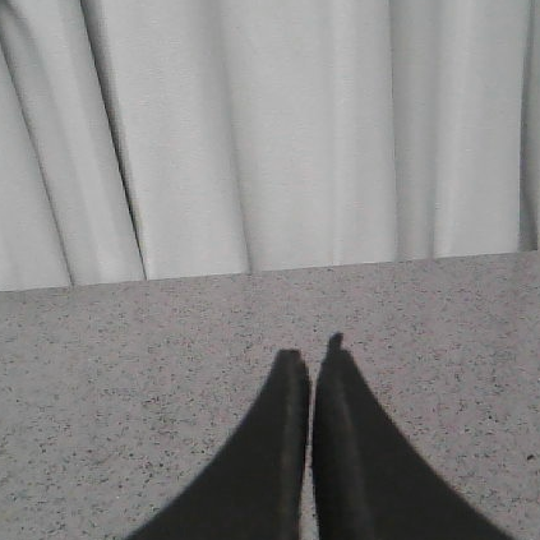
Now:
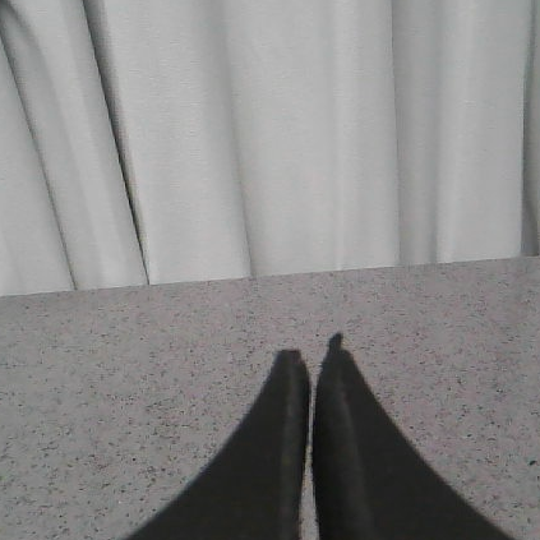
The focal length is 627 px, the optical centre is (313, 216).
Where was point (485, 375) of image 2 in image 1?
[483, 370]
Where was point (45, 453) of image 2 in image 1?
[42, 449]
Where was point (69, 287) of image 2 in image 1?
[67, 283]
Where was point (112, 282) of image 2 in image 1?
[110, 278]
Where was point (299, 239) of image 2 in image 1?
[297, 234]
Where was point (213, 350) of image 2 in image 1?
[211, 345]
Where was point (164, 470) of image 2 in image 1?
[161, 465]
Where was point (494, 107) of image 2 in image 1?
[492, 102]
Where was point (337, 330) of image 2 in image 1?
[336, 326]
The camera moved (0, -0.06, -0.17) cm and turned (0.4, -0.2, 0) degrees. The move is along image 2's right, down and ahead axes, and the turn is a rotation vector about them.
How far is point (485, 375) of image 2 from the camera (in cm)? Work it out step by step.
Match in image 1: (483, 370)
Lens distortion: small
With the camera's turn undone = (483, 370) rotated by (-0.4, 0.2, 0) degrees = (486, 375)
Disparity in x = 486 - 485 = 1 px, too small to triangulate
Depth ~ 50.3 cm
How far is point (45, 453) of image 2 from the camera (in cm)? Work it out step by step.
Match in image 1: (42, 449)
Lens distortion: small
With the camera's turn undone = (42, 449) rotated by (-0.4, 0.2, 0) degrees = (44, 454)
Disparity in x = 44 - 45 = -1 px, too small to triangulate
Depth ~ 44.3 cm
